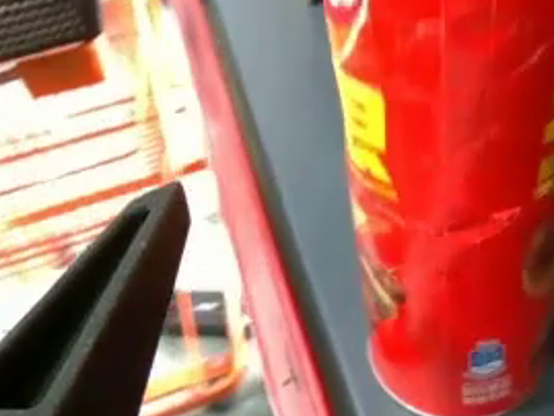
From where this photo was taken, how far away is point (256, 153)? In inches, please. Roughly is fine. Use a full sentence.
Point (256, 153) appears at a camera distance of 14 inches.
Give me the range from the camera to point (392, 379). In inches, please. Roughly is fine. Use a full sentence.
Relative to the camera, point (392, 379) sits at a depth of 9 inches.
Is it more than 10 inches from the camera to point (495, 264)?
no
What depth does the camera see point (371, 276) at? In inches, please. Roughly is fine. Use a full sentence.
The distance from the camera to point (371, 276) is 8 inches.
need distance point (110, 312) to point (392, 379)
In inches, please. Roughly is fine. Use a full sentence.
The segment joining point (110, 312) and point (392, 379) has a length of 6 inches.
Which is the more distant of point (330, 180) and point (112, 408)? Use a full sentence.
Looking at point (330, 180) and point (112, 408), the one further back is point (330, 180).
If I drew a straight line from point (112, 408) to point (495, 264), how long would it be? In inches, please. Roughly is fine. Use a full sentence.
The segment joining point (112, 408) and point (495, 264) has a length of 5 inches.
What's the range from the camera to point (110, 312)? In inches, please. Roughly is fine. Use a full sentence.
Point (110, 312) is at a depth of 4 inches.
